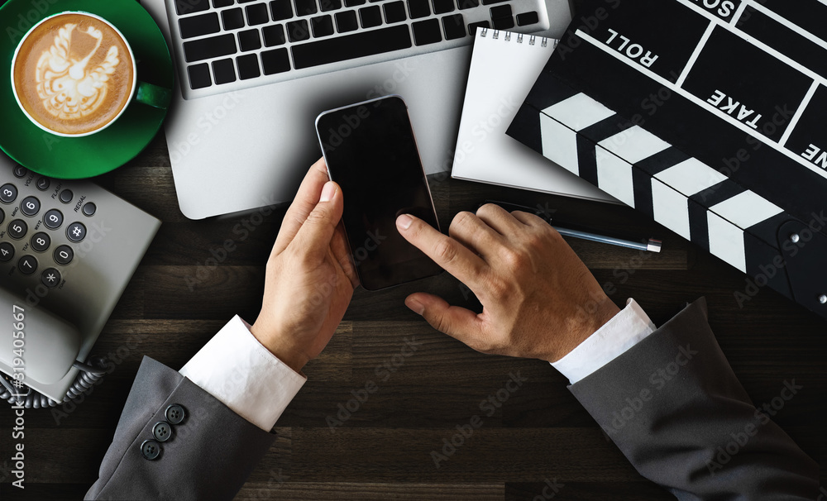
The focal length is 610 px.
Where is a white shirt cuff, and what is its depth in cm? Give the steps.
Position in the image: (244, 374)
Edge pixels: (204, 345), (285, 406)
Span in pixels = √((285 - 204)² + (406 - 345)²) = 101 px
Physical span ≈ 7.5 cm
Distance from the camera = focal length · physical span / span in pixels = 610 · 7.5 / 101 = 45.3 cm
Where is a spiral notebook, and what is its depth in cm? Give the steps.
Position in the image: (495, 114)
Edge pixels: (485, 30), (525, 188)
Span in pixels = √((525 - 485)² + (188 - 30)²) = 163 px
Physical span ≈ 12.6 cm
Distance from the camera = focal length · physical span / span in pixels = 610 · 12.6 / 163 = 47.2 cm
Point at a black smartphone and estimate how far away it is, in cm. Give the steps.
Position in the image: (379, 188)
Edge pixels: (360, 103), (397, 283)
Span in pixels = √((397 - 360)² + (283 - 103)²) = 184 px
Physical span ≈ 13.8 cm
Distance from the camera = focal length · physical span / span in pixels = 610 · 13.8 / 184 = 45.8 cm
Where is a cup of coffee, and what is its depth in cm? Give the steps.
Position in the image: (78, 74)
Edge pixels: (11, 59), (169, 97)
Span in pixels = √((169 - 11)² + (97 - 59)²) = 163 px
Physical span ≈ 11.6 cm
Distance from the camera = focal length · physical span / span in pixels = 610 · 11.6 / 163 = 43.4 cm
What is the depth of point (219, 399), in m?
0.440
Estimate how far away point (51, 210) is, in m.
0.452
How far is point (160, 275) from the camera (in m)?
0.490
